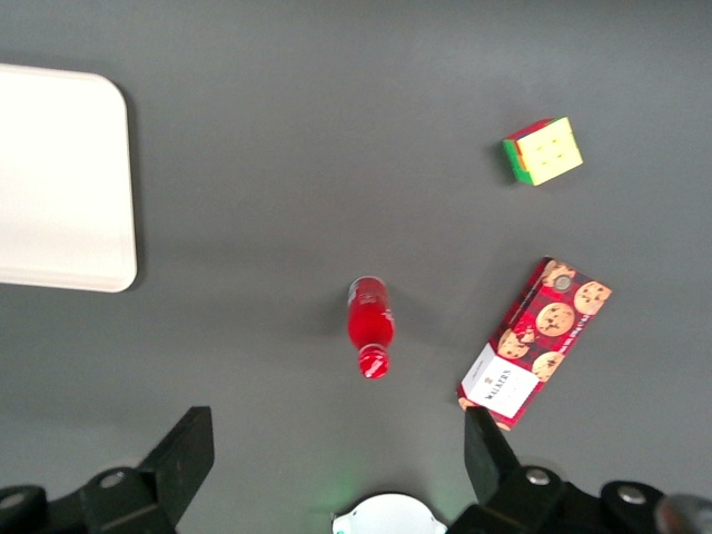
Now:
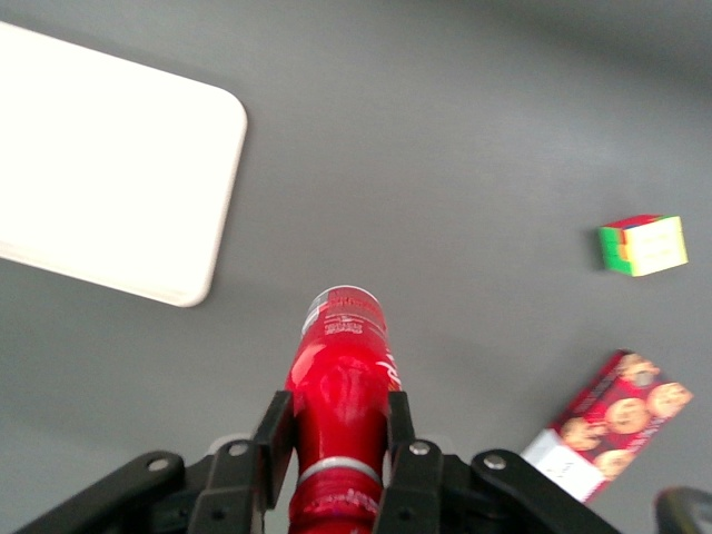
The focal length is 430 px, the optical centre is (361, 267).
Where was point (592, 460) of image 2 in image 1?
[525, 365]
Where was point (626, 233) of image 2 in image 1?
[519, 143]
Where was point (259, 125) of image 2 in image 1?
[140, 102]
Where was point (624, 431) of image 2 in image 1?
[552, 334]
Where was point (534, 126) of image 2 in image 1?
[414, 48]
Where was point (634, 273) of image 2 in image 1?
[534, 182]
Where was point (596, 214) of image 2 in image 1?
[496, 127]
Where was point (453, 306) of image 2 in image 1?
[371, 245]
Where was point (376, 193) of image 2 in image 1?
[271, 148]
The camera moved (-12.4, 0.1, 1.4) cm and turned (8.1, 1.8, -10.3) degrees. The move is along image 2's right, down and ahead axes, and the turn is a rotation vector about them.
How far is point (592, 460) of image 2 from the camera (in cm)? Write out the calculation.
In image 1: (525, 365)
Lens distortion: small
Without the rotation = (525, 365) rotated by (-8.1, -1.8, 10.3) degrees = (491, 458)
Parallax in x = 491 - 592 = -101 px
Pixels from centre = 491 - 361 = 130 px
Depth = (focal length * move right - pixels from centre * move ahead) / parallax = (430 * (-12.4) - 130 * 1.4) / (-101) = (-5332 - 182) / (-101) = -5514 / (-101) = 54.6 cm
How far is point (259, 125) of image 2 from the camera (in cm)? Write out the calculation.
In image 1: (140, 102)
Lens distortion: small
Without the rotation = (140, 102) rotated by (-8.1, -1.8, 10.3) degrees = (161, 130)
Parallax in x = 161 - 259 = -98 px
Pixels from centre = 161 - 361 = -200 px
Depth = (focal length * move right - pixels from centre * move ahead) / parallax = (430 * (-12.4) - (-200) * 1.4) / (-98) = (-5332 - (-280)) / (-98) = -5052 / (-98) = 51.6 cm
